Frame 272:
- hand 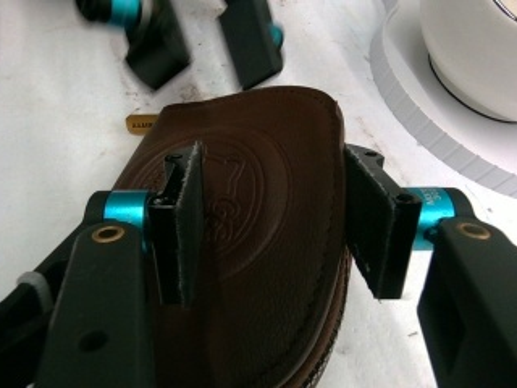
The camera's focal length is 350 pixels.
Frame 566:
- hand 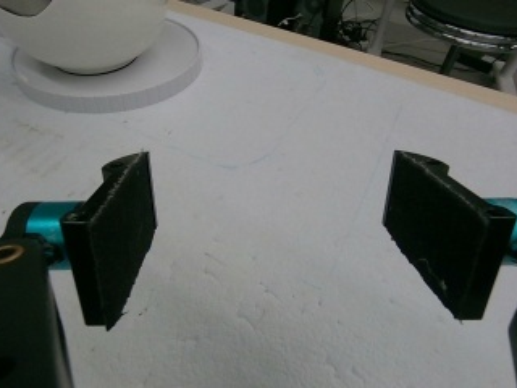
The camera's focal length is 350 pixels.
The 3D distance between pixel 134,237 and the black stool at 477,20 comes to 96.9 cm.
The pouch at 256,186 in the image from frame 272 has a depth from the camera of 10.1 cm.
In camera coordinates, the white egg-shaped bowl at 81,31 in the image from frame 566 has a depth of 23.6 cm.
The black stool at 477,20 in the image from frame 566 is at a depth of 80.3 cm.
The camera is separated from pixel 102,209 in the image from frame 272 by 7.6 cm.
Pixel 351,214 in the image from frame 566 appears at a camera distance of 22.4 cm.
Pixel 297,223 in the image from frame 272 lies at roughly 9.4 cm from the camera.
